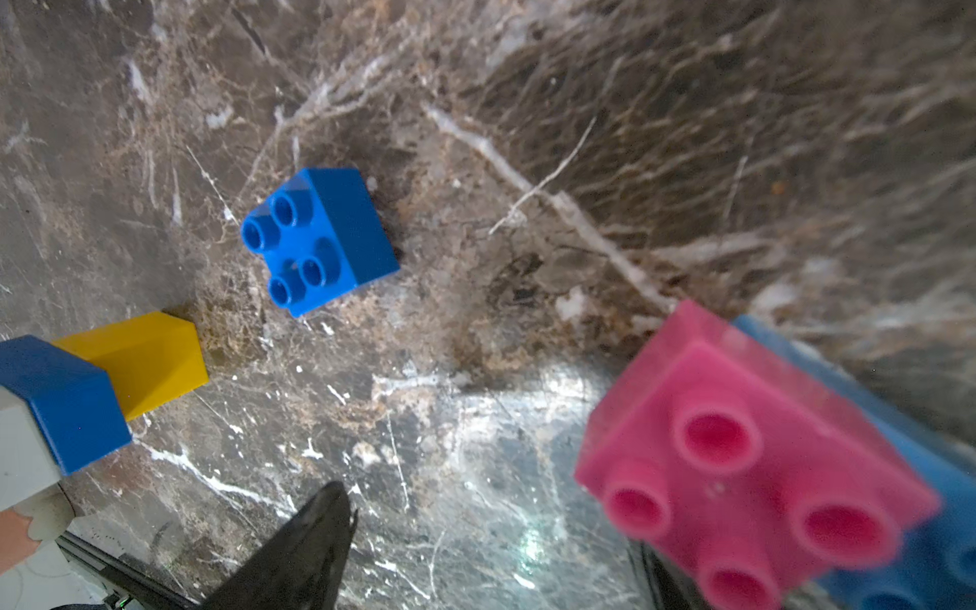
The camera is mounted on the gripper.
Query: Tell me which way, left or right, the TCP should go for the small blue brick at [313, 230].
A: left
B: right
Result: A
Query: How far is the small blue brick at [313, 230] displaced vertically from the end effector's aim, in the end effector frame?
A: up: 6.3 cm
B: down: 6.3 cm
Result: A
Query: Along the gripper's pointing direction, would the small blue brick at [313, 230] lie beyond a 5 cm advance?
A: No
B: Yes
Result: A
